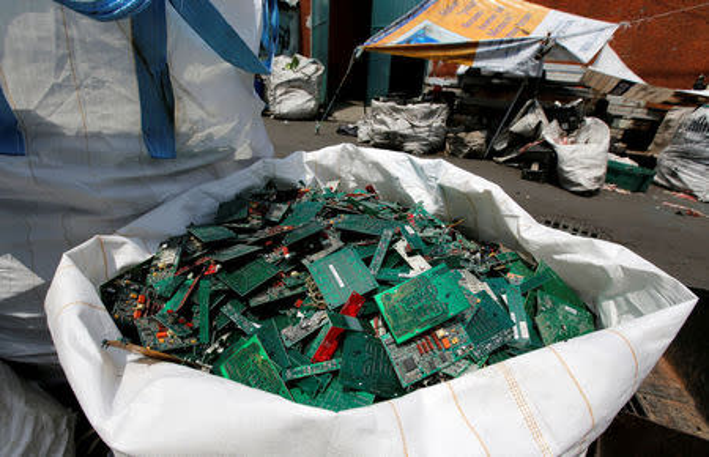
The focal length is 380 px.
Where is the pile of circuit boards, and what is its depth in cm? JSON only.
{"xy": [337, 297], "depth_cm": 69.3}
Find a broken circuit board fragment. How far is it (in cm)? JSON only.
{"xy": [421, 303], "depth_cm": 65.6}
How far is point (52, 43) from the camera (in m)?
0.650
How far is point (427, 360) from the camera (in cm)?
61.4
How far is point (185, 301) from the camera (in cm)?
69.4
